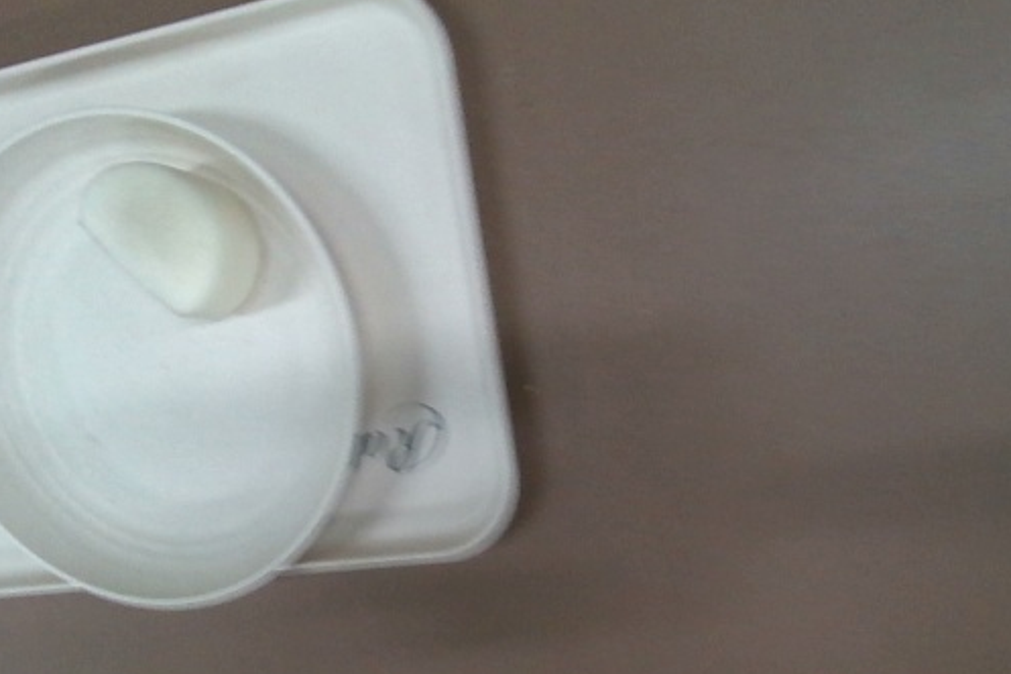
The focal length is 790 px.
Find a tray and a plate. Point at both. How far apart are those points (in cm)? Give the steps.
Tray: pixel (330, 82), depth ≈ 29.5 cm
Plate: pixel (161, 451), depth ≈ 33.8 cm
Difference across the image ≈ 16.3 cm
Depth difference = 33.8 - 29.5 = 4.3 cm
Total distance = √(difference across the image² + depth difference²) = √(16.3² + 4.3²) = 16.9 cm
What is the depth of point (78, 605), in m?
0.370
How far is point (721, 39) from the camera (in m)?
0.263
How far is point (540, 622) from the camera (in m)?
0.325
